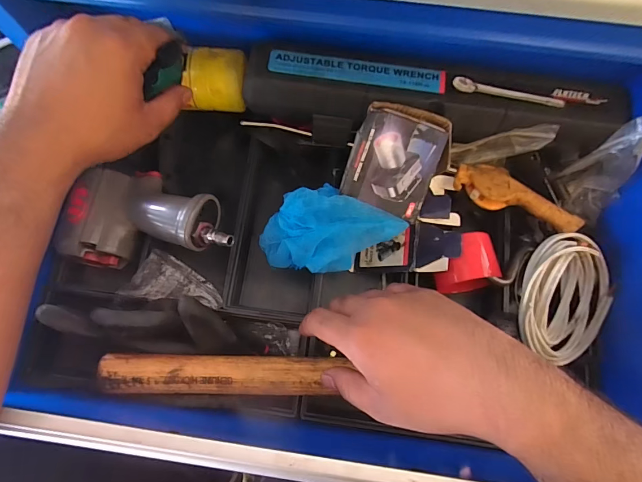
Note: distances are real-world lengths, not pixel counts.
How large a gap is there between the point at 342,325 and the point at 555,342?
256 mm

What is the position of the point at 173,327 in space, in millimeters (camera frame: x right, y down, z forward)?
(-139, 82, 334)

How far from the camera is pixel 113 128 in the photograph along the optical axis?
264 mm

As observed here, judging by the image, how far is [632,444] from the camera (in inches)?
7.31

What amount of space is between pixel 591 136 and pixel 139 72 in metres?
0.402

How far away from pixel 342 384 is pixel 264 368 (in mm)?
97

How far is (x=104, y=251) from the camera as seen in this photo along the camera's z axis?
1.186ft

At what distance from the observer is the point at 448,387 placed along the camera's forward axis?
19.7 centimetres

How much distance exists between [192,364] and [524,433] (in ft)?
0.855

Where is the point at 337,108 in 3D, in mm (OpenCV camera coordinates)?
(17, -136, 384)

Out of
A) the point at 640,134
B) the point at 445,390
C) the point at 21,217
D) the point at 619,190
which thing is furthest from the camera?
the point at 619,190

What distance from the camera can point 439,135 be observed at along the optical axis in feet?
1.048

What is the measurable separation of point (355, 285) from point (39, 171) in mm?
314

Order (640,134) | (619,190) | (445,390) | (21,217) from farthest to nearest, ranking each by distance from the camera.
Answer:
1. (619,190)
2. (640,134)
3. (21,217)
4. (445,390)

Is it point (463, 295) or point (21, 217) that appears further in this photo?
point (463, 295)

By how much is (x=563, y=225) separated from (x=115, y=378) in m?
0.447

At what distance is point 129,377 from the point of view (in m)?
0.314

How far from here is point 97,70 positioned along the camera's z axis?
0.243 metres

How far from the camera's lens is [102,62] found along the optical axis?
243 millimetres

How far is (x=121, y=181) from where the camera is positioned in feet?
1.244

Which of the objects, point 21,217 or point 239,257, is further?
point 239,257

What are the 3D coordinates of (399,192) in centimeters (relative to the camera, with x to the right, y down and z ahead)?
(6.9, -4.2, 32.4)
